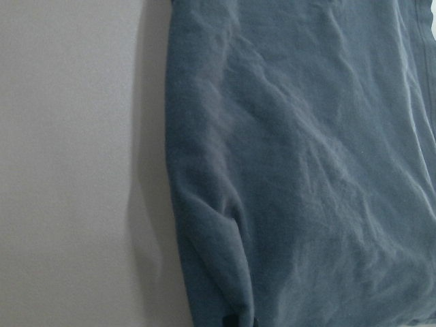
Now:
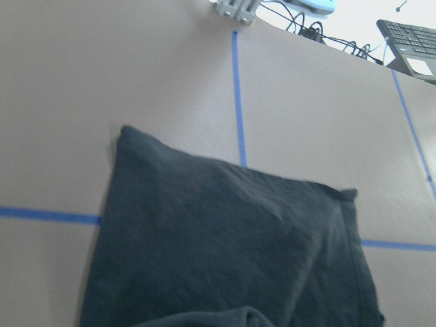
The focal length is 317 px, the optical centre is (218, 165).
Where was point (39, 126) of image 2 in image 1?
out of view
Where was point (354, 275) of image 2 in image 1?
out of view
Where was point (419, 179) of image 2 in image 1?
out of view
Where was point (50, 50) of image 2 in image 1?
out of view
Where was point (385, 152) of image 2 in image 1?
out of view
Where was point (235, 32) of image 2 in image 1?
out of view
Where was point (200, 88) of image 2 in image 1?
out of view
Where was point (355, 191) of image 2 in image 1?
out of view
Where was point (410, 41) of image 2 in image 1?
out of view
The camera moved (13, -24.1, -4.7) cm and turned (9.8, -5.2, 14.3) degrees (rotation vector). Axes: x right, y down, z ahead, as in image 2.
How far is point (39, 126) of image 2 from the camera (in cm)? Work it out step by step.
Match in image 1: out of view, so can't triangulate
Depth by eye ≈ 34.9 cm
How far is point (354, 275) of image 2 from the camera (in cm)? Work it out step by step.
Match in image 1: out of view, so can't triangulate
Depth by eye ≈ 42.0 cm
